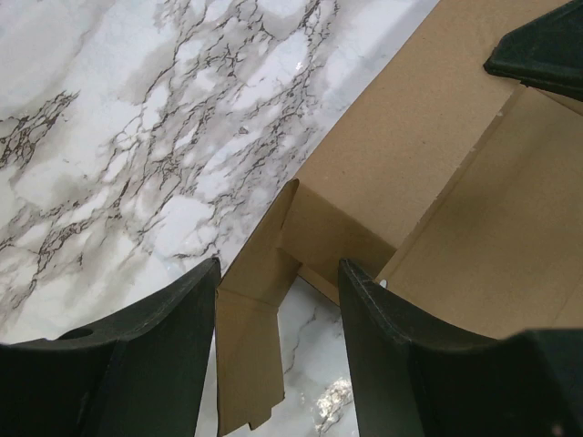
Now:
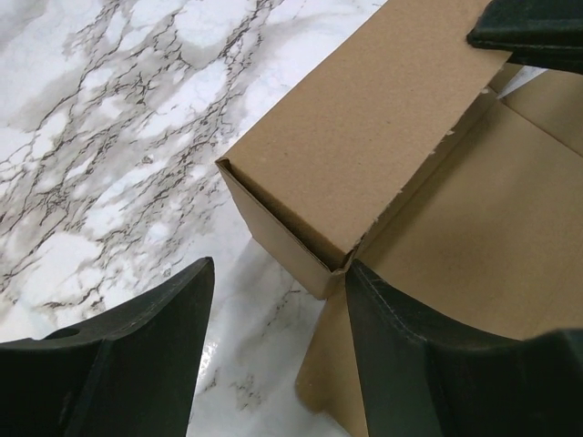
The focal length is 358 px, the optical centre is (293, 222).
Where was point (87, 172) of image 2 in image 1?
[193, 142]
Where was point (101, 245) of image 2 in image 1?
[212, 207]
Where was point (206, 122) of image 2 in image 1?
[292, 94]
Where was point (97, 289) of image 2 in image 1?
[214, 244]
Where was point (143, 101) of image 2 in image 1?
[233, 73]
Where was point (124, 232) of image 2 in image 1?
[230, 196]
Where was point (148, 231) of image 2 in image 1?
[251, 195]
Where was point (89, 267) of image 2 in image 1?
[205, 225]
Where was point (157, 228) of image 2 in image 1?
[258, 192]
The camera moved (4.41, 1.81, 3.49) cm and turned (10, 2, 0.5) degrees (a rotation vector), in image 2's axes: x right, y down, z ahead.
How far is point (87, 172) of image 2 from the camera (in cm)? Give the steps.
Same point in image 1: (193, 142)
Lens distortion: small
Without the rotation = (193, 142) rotated by (-10, -2, -0.5) degrees = (181, 206)
Parallax in x = 181 - 87 = 94 px
Pixels from centre = 181 - 293 = -112 px
Depth = (focal length · move right - pixels from centre · move ahead) / parallax = (358 · 4.41 - (-112) · 3.49) / 94 = (1578.78 - (-390.88)) / 94 = 1969.66 / 94 = 21.0 cm
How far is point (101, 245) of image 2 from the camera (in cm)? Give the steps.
Same point in image 1: (212, 207)
Lens distortion: small
Without the rotation = (212, 207) rotated by (-10, -2, -0.5) degrees = (198, 271)
Parallax in x = 198 - 101 = 97 px
Pixels from centre = 198 - 293 = -95 px
Depth = (focal length · move right - pixels from centre · move ahead) / parallax = (358 · 4.41 - (-95) · 3.49) / 97 = (1578.78 - (-331.55)) / 97 = 1910.33 / 97 = 19.7 cm
